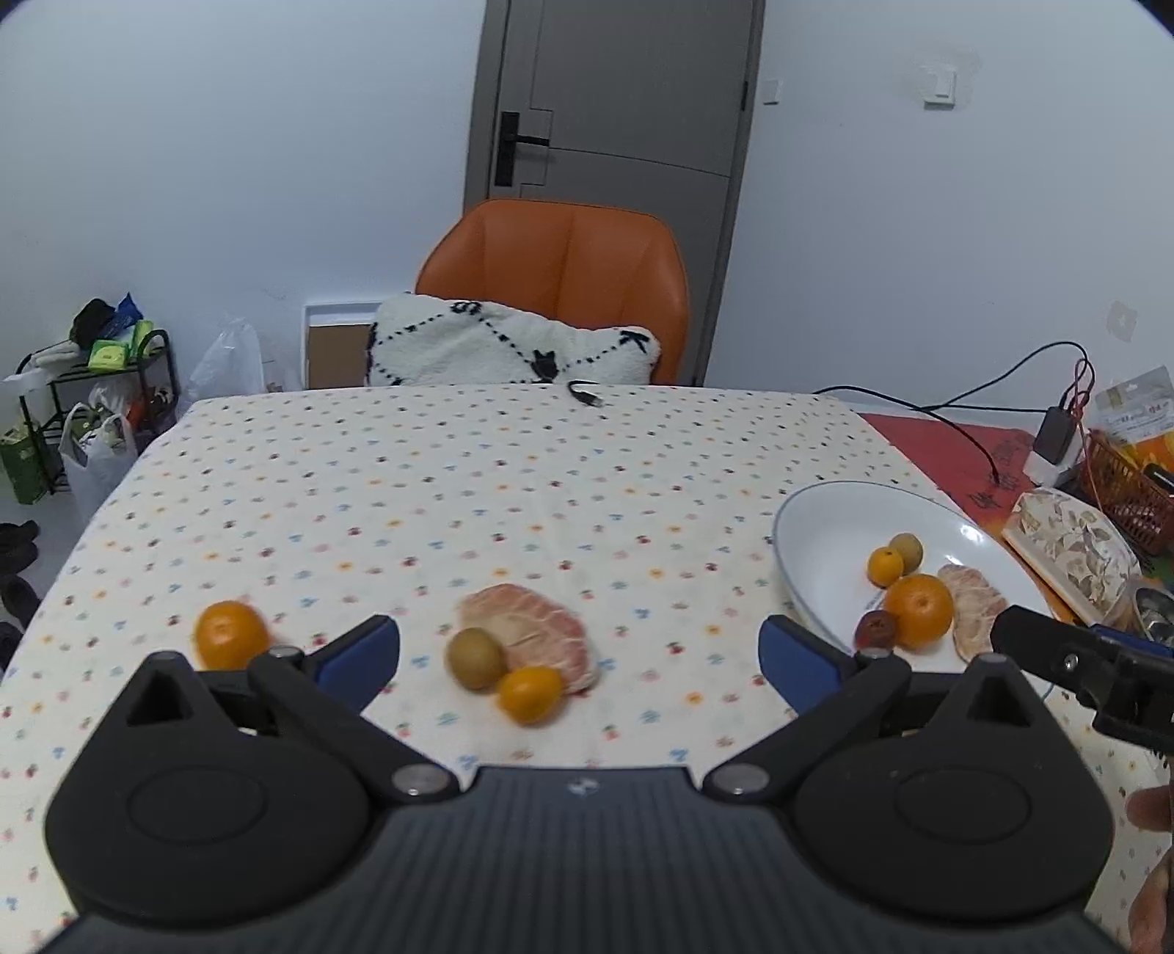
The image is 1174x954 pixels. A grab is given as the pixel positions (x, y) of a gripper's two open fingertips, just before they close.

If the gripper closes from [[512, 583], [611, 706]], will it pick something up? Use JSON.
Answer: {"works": false, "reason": "slips"}

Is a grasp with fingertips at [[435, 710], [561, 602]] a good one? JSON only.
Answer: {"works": true}

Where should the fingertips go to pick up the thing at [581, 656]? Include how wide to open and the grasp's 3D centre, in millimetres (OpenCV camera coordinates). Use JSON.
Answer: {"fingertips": [[449, 607], [602, 687]], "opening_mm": 85, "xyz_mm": [-28, 72, 245]}

